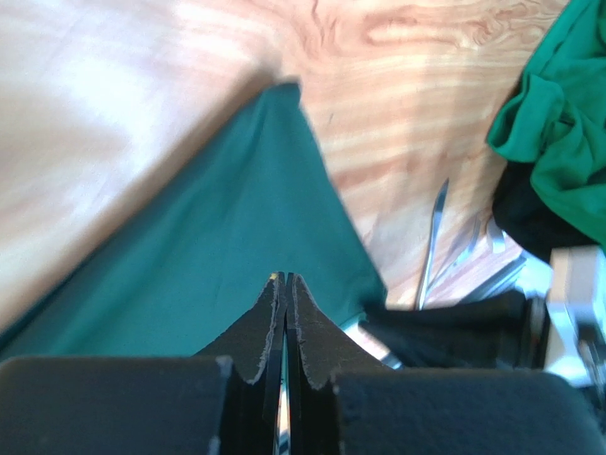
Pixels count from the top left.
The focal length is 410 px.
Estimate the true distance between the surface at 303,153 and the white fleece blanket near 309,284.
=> I don't see the white fleece blanket anywhere in the frame.
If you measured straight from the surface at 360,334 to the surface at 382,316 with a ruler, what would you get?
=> 6.0 centimeters
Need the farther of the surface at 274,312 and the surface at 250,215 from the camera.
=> The surface at 250,215
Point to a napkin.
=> 230,247
